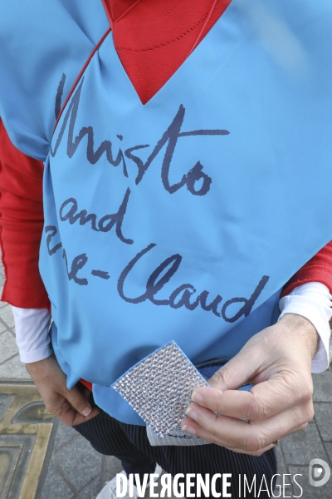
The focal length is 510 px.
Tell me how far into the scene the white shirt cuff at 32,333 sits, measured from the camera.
70.4 cm

